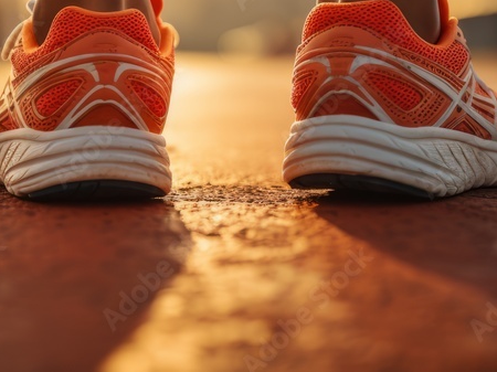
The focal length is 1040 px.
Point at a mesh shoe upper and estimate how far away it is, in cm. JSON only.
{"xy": [398, 74], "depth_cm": 58.3}
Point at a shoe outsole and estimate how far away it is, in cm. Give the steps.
Location: (359, 186)
Endpoints: (291, 181), (434, 194)
Size in pixels = √((434 − 291)² + (194 − 181)²) = 144 px
Physical size ≈ 7.8 cm
Distance from the camera = focal length × physical size ÷ size in pixels = 1040 × 7.8 ÷ 144 = 56.3 cm
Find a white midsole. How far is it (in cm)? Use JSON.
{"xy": [404, 155], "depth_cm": 56.7}
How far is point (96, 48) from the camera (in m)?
0.581
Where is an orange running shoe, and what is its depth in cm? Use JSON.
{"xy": [398, 108], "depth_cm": 57.9}
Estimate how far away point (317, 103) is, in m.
0.588
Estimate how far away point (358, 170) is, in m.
0.559
